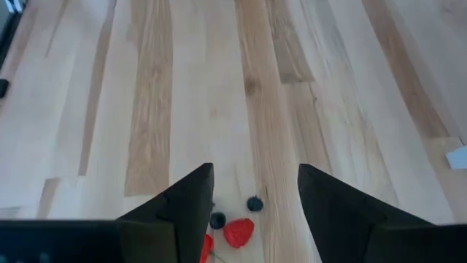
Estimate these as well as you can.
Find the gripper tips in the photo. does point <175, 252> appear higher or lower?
lower
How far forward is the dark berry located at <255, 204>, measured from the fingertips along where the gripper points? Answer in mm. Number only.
83
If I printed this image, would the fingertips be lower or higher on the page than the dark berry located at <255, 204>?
higher
